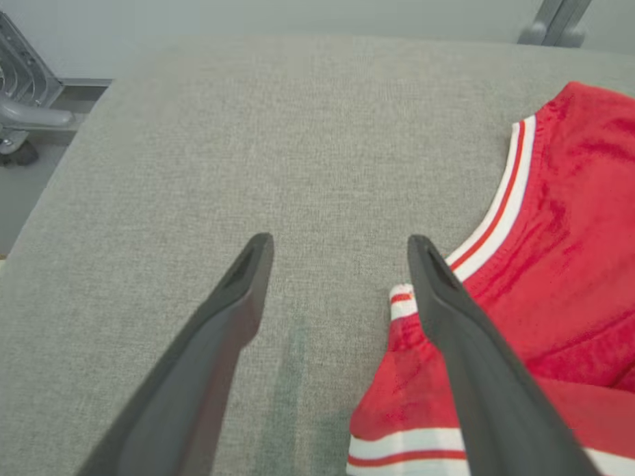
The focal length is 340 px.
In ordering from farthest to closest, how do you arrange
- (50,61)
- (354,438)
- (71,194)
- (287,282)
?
(50,61) → (71,194) → (287,282) → (354,438)

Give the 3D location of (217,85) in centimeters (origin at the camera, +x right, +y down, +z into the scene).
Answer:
(-8.4, -13.0, 28.0)

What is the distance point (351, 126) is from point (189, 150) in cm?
12.0

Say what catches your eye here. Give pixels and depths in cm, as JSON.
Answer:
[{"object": "jersey", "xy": [611, 251], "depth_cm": 17.6}]

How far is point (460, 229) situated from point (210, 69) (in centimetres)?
25.0

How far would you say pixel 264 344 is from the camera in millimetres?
178

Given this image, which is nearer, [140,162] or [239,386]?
[239,386]

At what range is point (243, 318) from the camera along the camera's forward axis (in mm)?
83

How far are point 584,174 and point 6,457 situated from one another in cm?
35.6

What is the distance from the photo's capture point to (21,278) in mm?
219

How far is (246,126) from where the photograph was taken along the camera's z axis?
0.251m

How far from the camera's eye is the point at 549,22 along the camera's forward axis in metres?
0.525

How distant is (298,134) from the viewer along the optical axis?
0.797ft

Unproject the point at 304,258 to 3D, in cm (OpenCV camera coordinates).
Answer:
(-0.7, 1.2, 19.8)

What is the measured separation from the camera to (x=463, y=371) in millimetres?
70

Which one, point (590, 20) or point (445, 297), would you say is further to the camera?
point (590, 20)

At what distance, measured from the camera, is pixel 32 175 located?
0.742 metres

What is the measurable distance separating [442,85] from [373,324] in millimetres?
203
